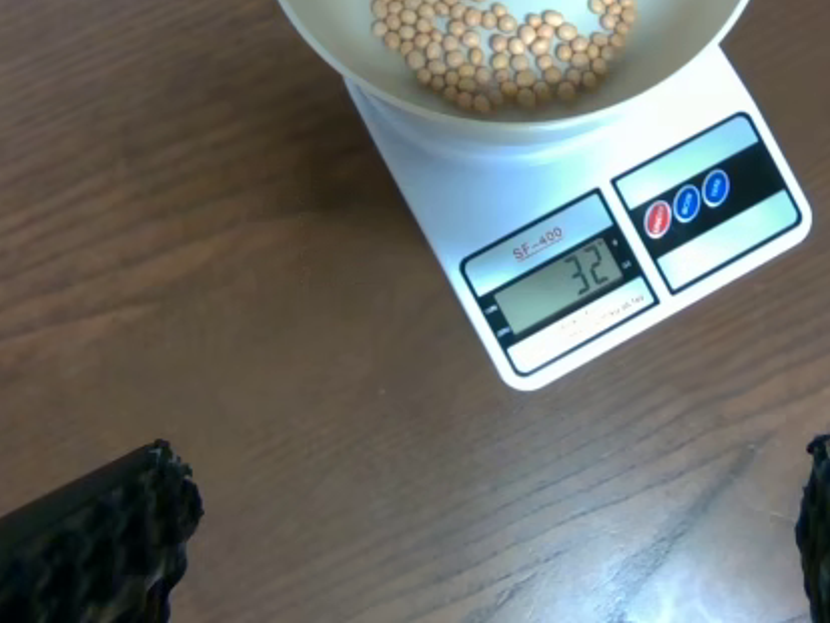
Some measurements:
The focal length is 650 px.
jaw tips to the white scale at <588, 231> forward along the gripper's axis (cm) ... 18
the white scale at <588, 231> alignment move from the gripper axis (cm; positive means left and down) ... (-4, 4)
